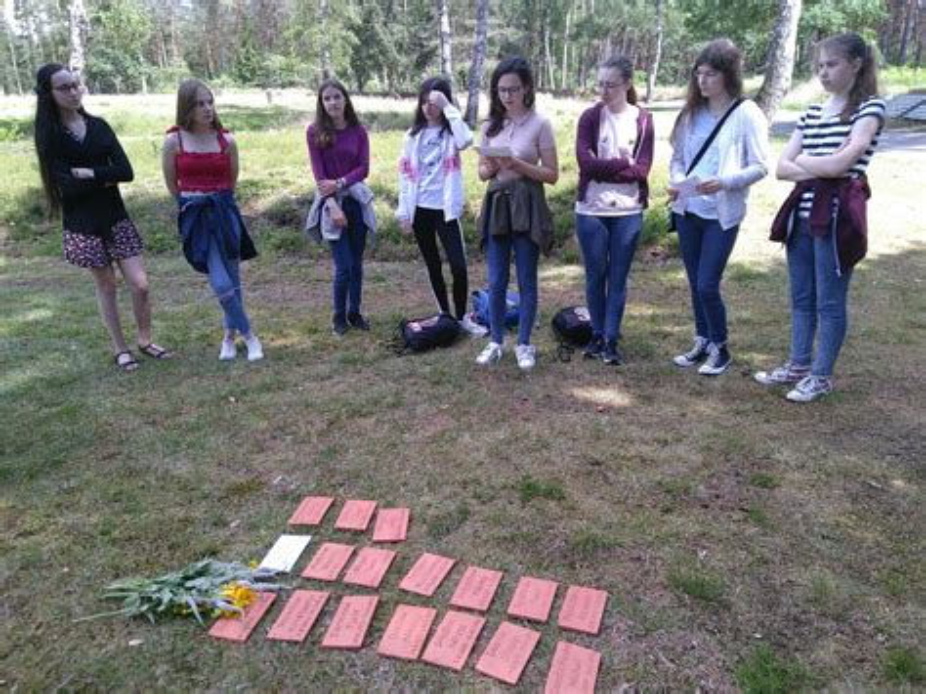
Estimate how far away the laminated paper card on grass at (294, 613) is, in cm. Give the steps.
Edges: (267, 638), (328, 592)
True span: about 27.7 cm
Span in pixels = sqrt((328 - 267)^2 + (638 - 592)^2) = 76 px
Focal length: about 700 px
Distance = focal length * true span / span in pixels = 700 * 27.7 / 76 = 255.1 cm
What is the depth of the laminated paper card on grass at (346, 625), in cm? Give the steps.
Edges: (361, 594), (340, 648)
True span: about 20.7 cm
Span in pixels = sqrt((361 - 340)^2 + (648 - 594)^2) = 58 px
Distance = focal length * true span / span in pixels = 700 * 20.7 / 58 = 249.8 cm
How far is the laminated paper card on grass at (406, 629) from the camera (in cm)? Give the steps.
Edges: (417, 605), (395, 658)
True span: about 19.9 cm
Span in pixels = sqrt((417 - 395)^2 + (658 - 605)^2) = 57 px
Distance = focal length * true span / span in pixels = 700 * 19.9 / 57 = 244.4 cm
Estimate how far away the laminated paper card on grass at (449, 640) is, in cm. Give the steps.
Edges: (466, 612), (440, 666)
True span: about 20.9 cm
Span in pixels = sqrt((466 - 440)^2 + (666 - 612)^2) = 60 px
Distance = focal length * true span / span in pixels = 700 * 20.9 / 60 = 243.8 cm
